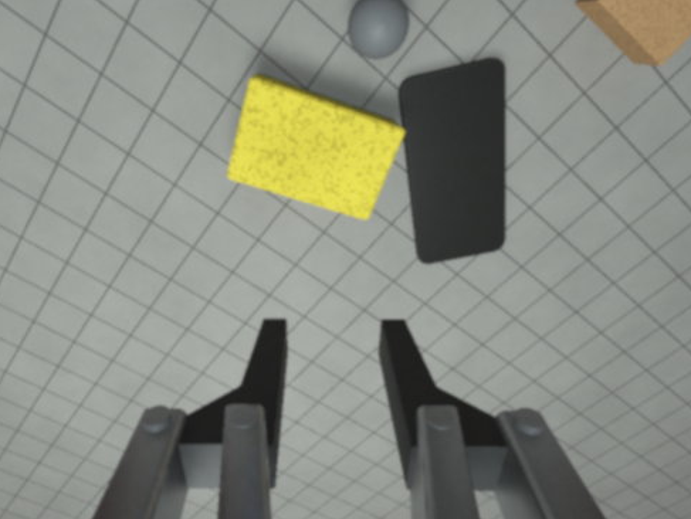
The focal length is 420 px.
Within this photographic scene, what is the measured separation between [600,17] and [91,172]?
387 mm

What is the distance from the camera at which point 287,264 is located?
376mm

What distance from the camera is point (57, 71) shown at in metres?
0.284

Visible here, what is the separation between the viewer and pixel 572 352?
45.5 centimetres

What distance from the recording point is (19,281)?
36.1cm

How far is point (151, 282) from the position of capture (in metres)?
0.373

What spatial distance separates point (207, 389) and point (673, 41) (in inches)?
19.08

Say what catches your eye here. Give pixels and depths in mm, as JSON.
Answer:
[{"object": "phone", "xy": [456, 158], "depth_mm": 335}, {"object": "ball", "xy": [378, 24], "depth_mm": 258}, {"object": "sponge", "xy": [312, 146], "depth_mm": 291}]

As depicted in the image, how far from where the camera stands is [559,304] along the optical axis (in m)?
0.423

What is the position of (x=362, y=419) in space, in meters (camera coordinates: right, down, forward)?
(0.017, 0.184, 0.481)

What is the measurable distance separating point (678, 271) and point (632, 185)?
11.2cm

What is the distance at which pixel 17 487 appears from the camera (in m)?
0.497

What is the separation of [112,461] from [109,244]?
0.305 meters

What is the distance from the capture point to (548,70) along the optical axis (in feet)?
1.045

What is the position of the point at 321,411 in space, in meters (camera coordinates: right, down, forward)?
(-0.030, 0.174, 0.471)
